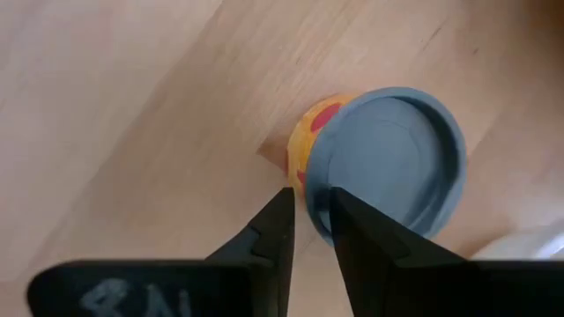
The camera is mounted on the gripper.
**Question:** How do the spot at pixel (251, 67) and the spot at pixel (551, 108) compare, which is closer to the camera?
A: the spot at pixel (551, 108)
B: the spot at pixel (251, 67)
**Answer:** B

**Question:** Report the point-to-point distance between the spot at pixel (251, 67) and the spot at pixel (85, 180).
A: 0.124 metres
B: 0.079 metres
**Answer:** B

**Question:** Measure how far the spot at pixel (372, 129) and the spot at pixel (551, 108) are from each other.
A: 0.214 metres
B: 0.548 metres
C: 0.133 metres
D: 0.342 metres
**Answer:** C

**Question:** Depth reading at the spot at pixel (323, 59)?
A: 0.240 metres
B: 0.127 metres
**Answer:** B

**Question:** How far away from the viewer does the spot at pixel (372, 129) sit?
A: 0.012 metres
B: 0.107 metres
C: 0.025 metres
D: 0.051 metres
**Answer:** B

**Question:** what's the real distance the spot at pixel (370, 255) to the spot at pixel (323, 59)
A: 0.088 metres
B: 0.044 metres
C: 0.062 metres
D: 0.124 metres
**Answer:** A

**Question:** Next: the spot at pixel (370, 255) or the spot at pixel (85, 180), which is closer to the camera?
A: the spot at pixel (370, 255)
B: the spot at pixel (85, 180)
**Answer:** A

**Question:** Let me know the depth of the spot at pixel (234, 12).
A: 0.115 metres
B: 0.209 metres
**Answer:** A

